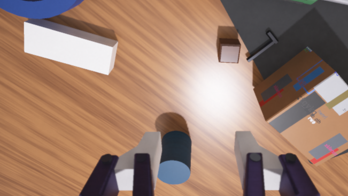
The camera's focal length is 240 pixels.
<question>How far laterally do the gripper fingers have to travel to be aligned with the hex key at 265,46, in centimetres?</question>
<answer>6.7cm to the right, roughly.</answer>
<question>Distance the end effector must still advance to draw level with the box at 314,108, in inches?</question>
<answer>That'd be 2.9in.</answer>
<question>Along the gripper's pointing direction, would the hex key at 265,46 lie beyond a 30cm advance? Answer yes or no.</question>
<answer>no</answer>
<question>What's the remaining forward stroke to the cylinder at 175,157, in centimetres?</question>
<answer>9.2cm more.</answer>
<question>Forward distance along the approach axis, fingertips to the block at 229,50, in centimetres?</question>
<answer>About 11.2cm along the axis.</answer>
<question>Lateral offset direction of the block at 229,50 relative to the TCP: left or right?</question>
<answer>Pretty sure it's right.</answer>
